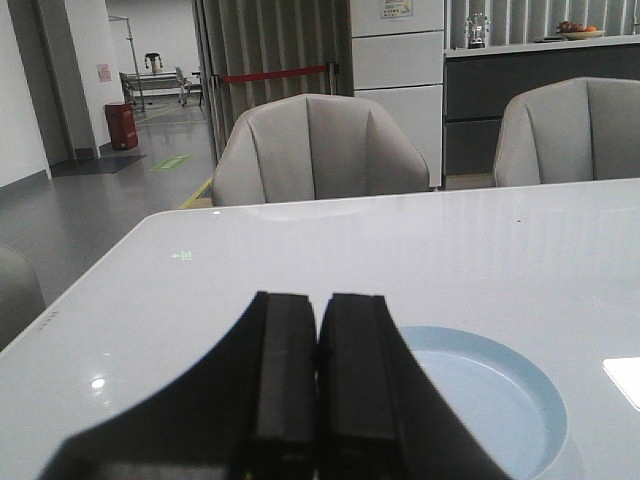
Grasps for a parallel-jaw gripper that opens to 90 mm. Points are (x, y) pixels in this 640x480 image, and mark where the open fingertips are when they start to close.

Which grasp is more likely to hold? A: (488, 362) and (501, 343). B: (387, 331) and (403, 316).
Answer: A

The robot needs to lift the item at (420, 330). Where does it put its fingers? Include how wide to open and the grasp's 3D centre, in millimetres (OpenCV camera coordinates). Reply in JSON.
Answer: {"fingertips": [[457, 354], [480, 331]], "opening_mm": 46, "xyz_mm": [135, 114, 448]}

